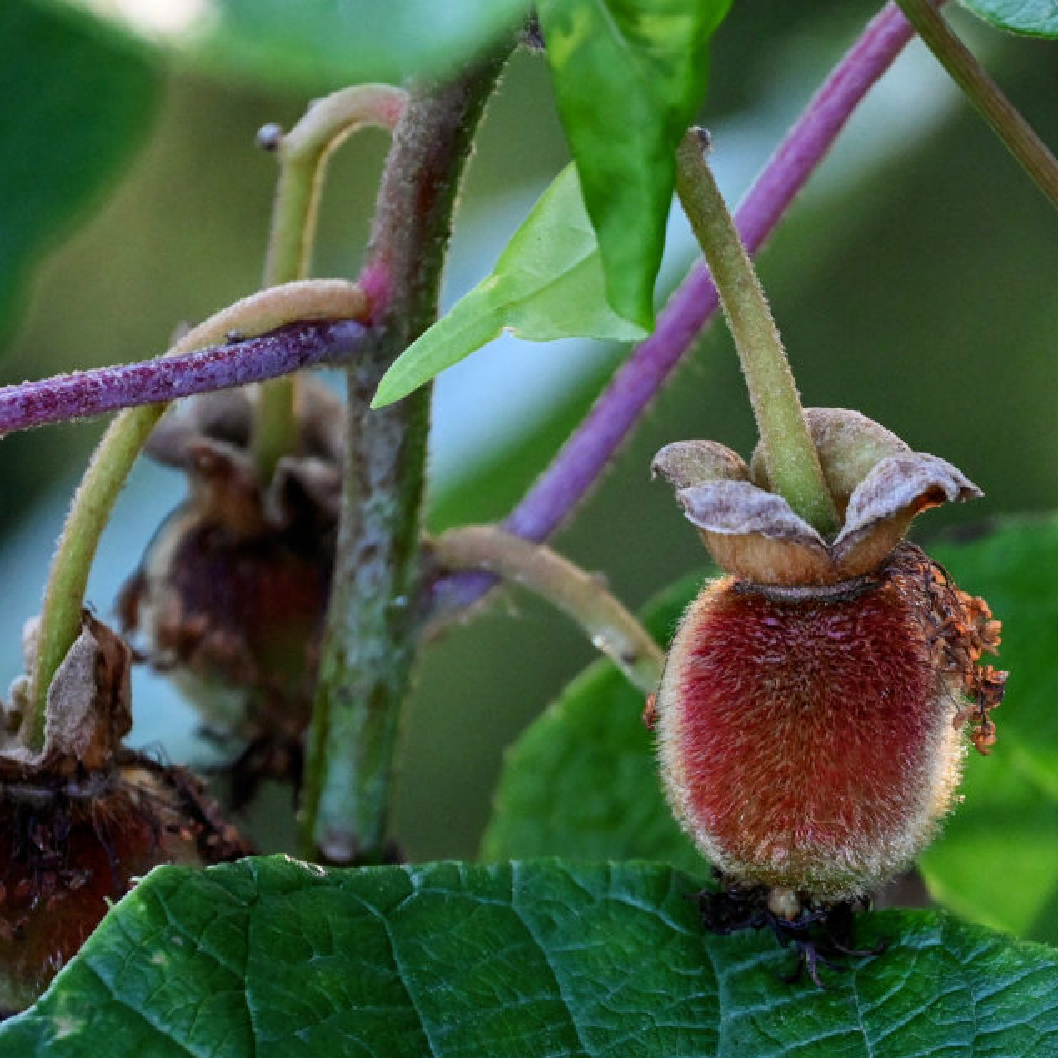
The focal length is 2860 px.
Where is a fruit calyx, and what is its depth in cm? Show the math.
Location: (783, 533)
Endpoints: (682, 509), (975, 489)
Size in pixels = √((975 - 682)² + (509 - 489)²) = 294 px
Physical size ≈ 1.6 cm
Distance from the camera = focal length × physical size / size in pixels = 2860 × 1.6 / 294 = 15.6 cm
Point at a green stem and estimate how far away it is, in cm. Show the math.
Location: (385, 485)
Endpoints: (337, 863), (447, 82)
Size in pixels = √((447 - 337)² + (863 - 82)²) = 789 px
Physical size ≈ 4.8 cm
Distance from the camera = focal length × physical size / size in pixels = 2860 × 4.8 / 789 = 17.4 cm
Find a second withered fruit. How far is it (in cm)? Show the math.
Location: (818, 680)
Endpoints: (810, 973), (835, 412)
Size in pixels = √((835 - 810)² + (973 - 412)²) = 562 px
Physical size ≈ 3.1 cm
Distance from the camera = focal length × physical size / size in pixels = 2860 × 3.1 / 562 = 15.8 cm
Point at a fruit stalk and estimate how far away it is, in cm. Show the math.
Location: (300, 227)
Endpoints: (259, 475), (340, 89)
Size in pixels = √((340 - 259)² + (475 - 89)²) = 394 px
Physical size ≈ 2.5 cm
Distance from the camera = focal length × physical size / size in pixels = 2860 × 2.5 / 394 = 18.1 cm
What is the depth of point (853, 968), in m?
0.17
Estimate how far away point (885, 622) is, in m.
0.16
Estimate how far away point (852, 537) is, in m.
0.15
